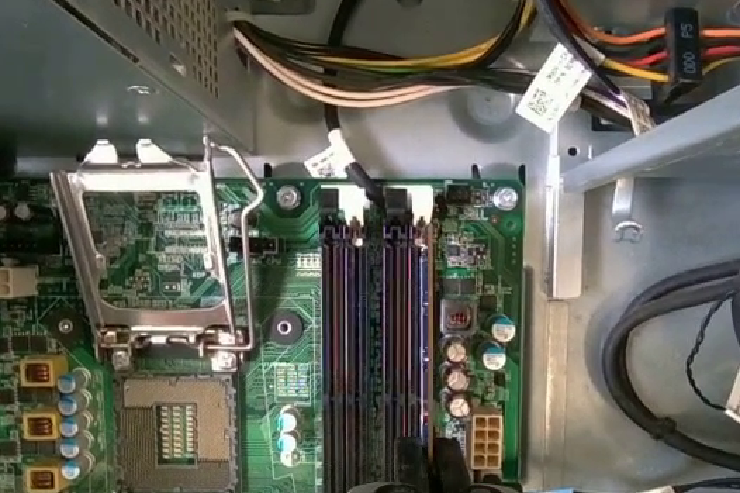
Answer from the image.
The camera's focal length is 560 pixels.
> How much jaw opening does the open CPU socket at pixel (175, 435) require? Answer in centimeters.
Looks like 3.9 centimeters.
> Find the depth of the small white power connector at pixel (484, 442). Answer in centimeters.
Close to 18.0 centimeters.
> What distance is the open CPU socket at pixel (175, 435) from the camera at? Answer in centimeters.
About 19.0 centimeters.
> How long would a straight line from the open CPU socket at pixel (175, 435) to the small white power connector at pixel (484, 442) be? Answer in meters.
That's roughly 0.105 meters.
